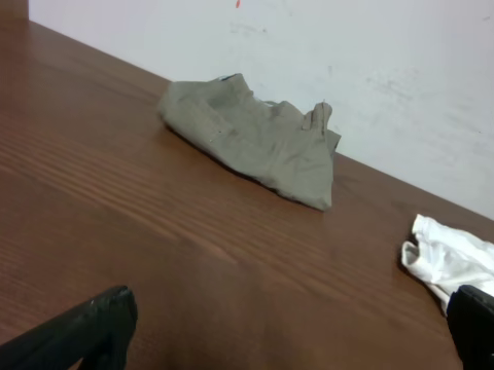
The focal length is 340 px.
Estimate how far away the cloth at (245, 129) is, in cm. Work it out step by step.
Physical size ≈ 25.1 cm
Endpoints: (160, 101), (332, 159)
Size in pixels = √((332 - 160)² + (159 - 101)²) = 182 px
Distance = focal length × physical size / size in pixels = 340 × 25.1 / 182 = 46.9 cm
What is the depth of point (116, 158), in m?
0.384
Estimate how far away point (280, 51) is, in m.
0.562
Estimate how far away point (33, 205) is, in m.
0.292
